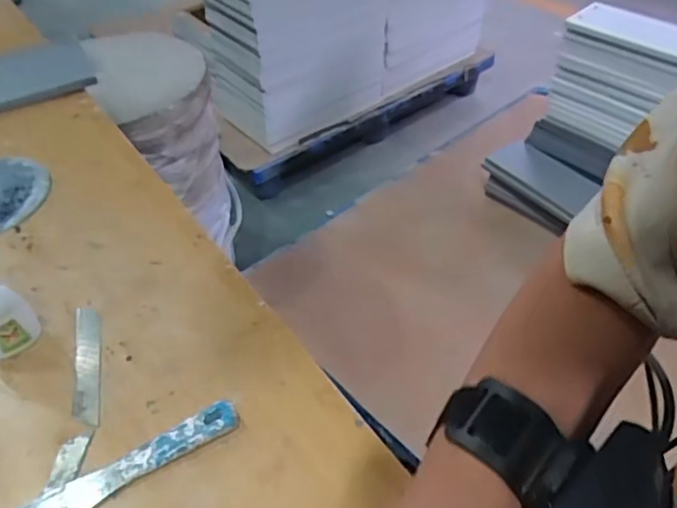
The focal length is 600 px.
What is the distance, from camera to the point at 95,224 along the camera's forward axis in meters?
0.515

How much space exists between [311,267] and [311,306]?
9.2cm

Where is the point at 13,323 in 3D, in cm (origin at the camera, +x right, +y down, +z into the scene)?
(-23.0, 4.9, 41.2)

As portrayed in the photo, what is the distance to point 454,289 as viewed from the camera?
1.348 m

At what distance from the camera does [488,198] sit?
4.839ft

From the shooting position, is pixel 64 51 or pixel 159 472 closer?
pixel 159 472

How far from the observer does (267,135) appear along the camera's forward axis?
162.2cm

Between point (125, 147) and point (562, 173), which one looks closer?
point (125, 147)

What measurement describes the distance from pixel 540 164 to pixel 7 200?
1.153 meters

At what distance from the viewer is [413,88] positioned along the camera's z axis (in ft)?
6.034

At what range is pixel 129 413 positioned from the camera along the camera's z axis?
393 millimetres

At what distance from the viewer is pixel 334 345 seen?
4.057ft

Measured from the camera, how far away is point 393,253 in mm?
1366

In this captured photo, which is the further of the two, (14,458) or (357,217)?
(357,217)

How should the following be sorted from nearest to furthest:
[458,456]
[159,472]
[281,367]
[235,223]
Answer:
[458,456] < [159,472] < [281,367] < [235,223]

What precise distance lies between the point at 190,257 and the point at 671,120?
0.352 metres

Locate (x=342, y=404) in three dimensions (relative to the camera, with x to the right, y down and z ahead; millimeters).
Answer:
(2, 99, 396)

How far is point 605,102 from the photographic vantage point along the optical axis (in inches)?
52.39

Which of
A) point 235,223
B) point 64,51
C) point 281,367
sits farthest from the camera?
point 235,223

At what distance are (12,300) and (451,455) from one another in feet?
1.029

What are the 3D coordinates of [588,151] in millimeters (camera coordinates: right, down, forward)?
(558, -231, 1367)

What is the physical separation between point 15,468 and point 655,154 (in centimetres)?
40.1

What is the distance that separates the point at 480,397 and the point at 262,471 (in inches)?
6.21
